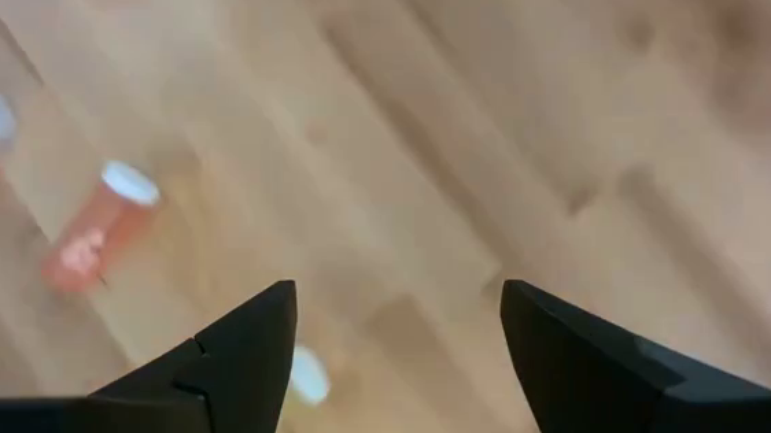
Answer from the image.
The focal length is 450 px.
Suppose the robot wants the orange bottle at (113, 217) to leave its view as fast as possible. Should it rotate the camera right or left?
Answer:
Right
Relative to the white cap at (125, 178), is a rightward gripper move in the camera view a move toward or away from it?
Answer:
Away from
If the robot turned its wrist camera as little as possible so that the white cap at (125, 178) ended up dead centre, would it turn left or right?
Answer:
Left
